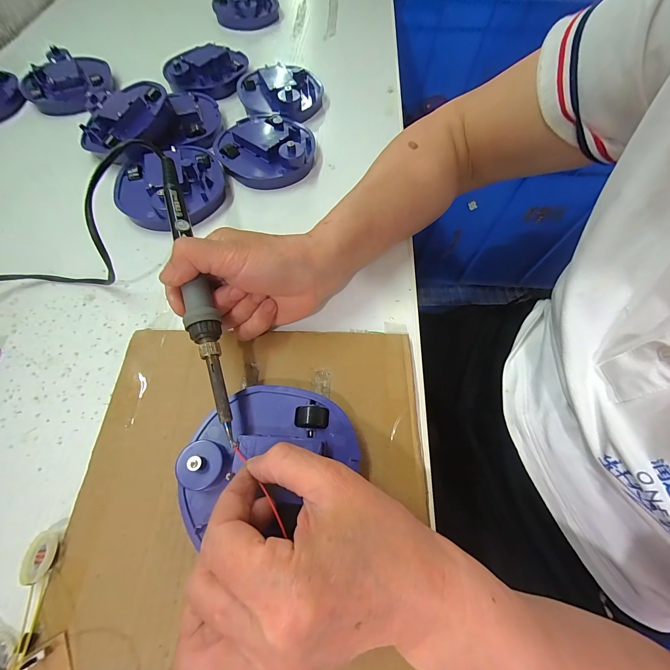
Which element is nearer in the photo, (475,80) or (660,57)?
(660,57)

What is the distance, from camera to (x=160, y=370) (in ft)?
0.770

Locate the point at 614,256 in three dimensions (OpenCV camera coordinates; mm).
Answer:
(176, -50, 189)

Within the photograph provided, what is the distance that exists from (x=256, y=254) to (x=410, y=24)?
2.468 ft

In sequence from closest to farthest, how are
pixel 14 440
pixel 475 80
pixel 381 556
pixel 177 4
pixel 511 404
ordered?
pixel 381 556 < pixel 14 440 < pixel 511 404 < pixel 177 4 < pixel 475 80

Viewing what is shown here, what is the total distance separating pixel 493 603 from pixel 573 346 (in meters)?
0.175

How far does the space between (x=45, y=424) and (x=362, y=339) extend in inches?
9.62

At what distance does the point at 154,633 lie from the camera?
6.56 inches

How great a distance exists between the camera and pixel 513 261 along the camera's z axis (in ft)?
2.126

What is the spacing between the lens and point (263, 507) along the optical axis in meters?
0.158

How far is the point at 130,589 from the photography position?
0.574 feet

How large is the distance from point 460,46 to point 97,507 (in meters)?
1.031

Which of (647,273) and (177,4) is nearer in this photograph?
(647,273)

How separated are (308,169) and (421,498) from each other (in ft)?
1.092

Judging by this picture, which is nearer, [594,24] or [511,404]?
[594,24]

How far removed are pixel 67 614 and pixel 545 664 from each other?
0.246m

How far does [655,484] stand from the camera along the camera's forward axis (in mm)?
170

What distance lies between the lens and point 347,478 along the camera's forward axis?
0.150 metres

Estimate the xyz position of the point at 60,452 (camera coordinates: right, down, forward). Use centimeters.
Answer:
(-19.4, 8.3, 21.2)

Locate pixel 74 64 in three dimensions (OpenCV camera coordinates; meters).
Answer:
(-0.336, -0.350, 0.388)

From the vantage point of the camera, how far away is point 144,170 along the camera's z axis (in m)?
0.315

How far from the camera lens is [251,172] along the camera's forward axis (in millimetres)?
324

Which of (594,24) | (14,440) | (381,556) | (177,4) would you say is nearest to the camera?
(381,556)
